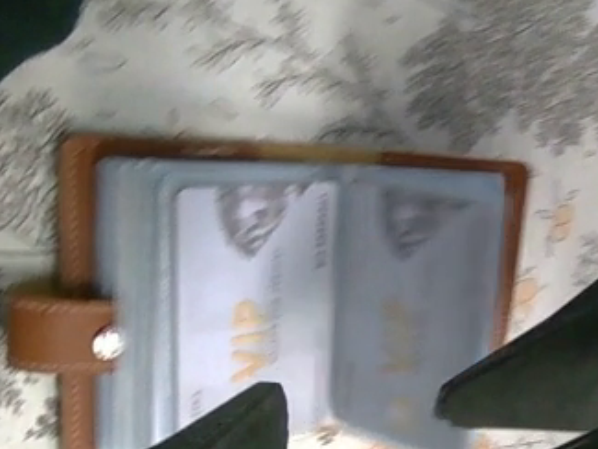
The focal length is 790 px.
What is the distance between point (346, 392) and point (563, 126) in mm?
140

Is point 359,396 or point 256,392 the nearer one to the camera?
point 256,392

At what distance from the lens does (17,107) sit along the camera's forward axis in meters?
0.233

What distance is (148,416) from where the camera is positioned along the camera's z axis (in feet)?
0.808

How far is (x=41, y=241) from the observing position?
242 millimetres

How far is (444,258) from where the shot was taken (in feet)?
0.816

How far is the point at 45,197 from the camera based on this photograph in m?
0.240

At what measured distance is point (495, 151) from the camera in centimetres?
30.3

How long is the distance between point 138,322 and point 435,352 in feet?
0.297

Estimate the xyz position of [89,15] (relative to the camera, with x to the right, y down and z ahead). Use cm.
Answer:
(-5.4, -5.6, 23.4)

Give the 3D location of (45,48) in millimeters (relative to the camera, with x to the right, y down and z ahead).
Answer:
(-47, -34, 170)

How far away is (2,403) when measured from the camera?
0.811 ft

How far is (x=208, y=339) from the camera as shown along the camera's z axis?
9.77 inches

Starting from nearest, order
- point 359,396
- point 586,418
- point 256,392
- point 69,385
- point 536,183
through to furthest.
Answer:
point 256,392
point 586,418
point 69,385
point 359,396
point 536,183

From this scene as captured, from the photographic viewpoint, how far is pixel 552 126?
1.024 ft

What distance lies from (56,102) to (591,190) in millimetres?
213

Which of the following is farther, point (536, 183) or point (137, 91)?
point (536, 183)

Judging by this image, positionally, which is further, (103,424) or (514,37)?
(514,37)

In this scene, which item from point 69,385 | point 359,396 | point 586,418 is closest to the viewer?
point 586,418

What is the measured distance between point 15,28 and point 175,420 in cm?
13.0

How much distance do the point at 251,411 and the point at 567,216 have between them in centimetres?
23.6

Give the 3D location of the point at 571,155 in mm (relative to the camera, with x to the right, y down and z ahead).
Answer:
(114, -30, 321)

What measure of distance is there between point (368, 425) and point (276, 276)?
0.218 feet
